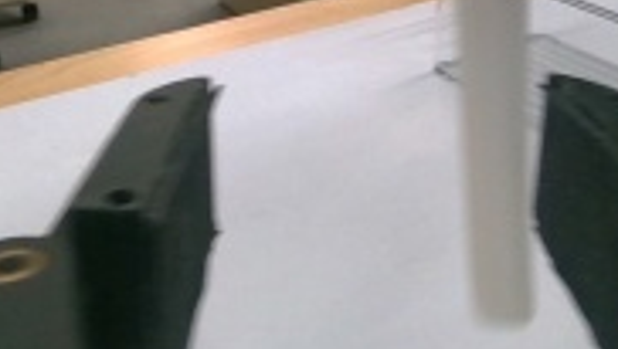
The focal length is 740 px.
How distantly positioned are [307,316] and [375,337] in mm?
25

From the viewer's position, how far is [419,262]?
0.287 meters

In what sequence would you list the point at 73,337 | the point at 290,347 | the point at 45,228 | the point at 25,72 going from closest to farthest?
the point at 73,337 → the point at 290,347 → the point at 45,228 → the point at 25,72

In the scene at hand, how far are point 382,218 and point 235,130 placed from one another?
10.1 cm

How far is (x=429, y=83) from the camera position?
0.416 m

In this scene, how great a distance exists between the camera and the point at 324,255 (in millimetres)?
290

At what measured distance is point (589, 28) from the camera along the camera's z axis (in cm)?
45.2

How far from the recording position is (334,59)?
0.444 metres

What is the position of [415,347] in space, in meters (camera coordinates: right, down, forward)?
(0.035, 0.057, 0.251)

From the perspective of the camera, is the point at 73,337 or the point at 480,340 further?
the point at 480,340

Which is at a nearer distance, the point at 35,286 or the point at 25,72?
the point at 35,286

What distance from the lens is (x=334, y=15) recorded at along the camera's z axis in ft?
1.774

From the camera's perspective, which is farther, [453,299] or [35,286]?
[453,299]

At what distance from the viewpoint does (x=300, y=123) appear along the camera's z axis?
37.8cm

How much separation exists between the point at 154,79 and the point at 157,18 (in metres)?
1.796

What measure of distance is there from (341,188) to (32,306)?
0.271m

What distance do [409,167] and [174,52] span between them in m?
0.228

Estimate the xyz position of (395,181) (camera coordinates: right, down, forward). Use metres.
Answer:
(0.039, 0.002, 0.333)

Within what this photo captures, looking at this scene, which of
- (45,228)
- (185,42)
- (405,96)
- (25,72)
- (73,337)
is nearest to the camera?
(73,337)

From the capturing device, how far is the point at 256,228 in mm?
306

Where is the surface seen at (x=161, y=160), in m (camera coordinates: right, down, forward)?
(-0.016, -0.002, 0.079)

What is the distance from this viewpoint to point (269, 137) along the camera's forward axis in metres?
0.367

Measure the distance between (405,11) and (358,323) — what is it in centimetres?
30.9
